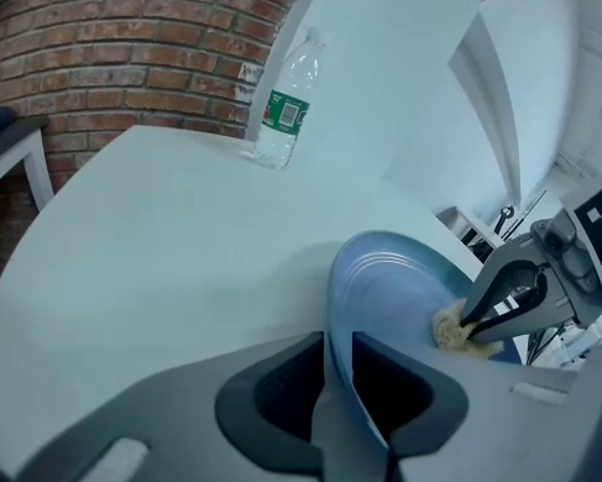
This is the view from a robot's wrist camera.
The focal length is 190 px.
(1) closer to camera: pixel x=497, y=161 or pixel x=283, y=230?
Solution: pixel x=283, y=230
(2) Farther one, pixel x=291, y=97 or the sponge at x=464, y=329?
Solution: pixel x=291, y=97
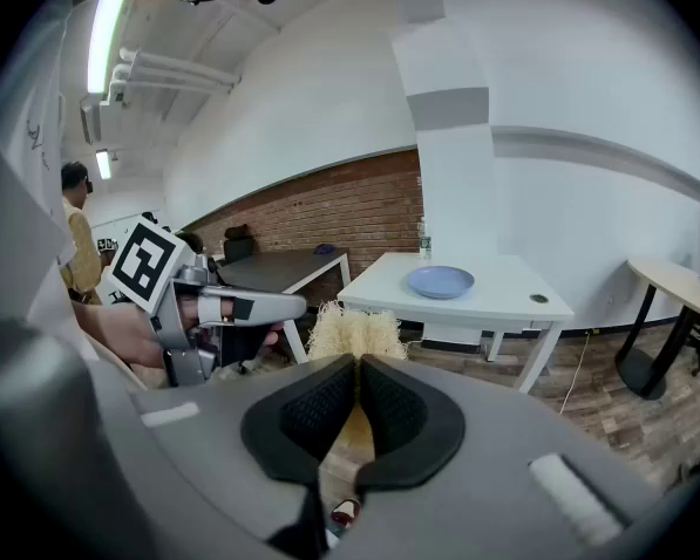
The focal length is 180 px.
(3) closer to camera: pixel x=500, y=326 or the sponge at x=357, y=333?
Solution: sponge at x=357, y=333
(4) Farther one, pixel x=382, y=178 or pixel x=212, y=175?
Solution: pixel x=212, y=175
